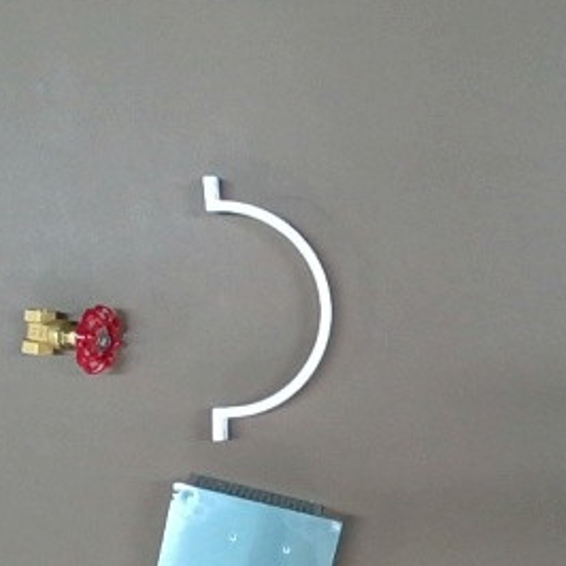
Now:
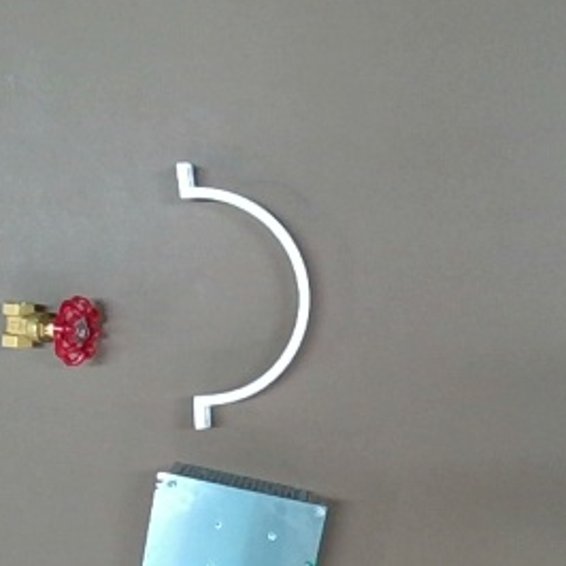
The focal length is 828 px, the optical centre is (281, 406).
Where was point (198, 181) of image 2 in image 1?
[224, 195]
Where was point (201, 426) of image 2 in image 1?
[218, 438]
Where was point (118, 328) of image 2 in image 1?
[138, 338]
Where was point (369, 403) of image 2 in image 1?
[386, 420]
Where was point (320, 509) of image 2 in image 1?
[335, 524]
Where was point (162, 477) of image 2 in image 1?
[178, 488]
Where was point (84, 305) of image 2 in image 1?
[105, 314]
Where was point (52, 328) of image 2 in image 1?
[73, 336]
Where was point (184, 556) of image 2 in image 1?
out of view
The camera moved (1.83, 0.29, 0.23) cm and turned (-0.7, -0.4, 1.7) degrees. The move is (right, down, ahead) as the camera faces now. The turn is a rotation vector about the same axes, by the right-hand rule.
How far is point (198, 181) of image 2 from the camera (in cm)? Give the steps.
Same point in image 1: (224, 195)
Lens distortion: small
Corrected for the turn = (224, 195) rotated by (0.7, 0.4, -1.7) degrees = (223, 186)
Parallax in x = 223 - 198 = 25 px
Pixels from centre = 223 - 281 = -58 px
Depth = (focal length * move right - pixels from centre * move ahead) / parallax = (828 * 1.83 - (-58) * 0.23) / 25 = (1515.24 - (-13.34)) / 25 = 1528.58 / 25 = 61.1 cm
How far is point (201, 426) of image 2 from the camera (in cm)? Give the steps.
Same point in image 1: (218, 438)
Lens distortion: small
Corrected for the turn = (218, 438) rotated by (0.7, 0.4, -1.7) degrees = (225, 430)
Parallax in x = 225 - 201 = 24 px
Pixels from centre = 225 - 281 = -56 px
Depth = (focal length * move right - pixels from centre * move ahead) / parallax = (828 * 1.83 - (-56) * 0.23) / 24 = (1515.24 - (-12.88)) / 24 = 1528.12 / 24 = 63.7 cm
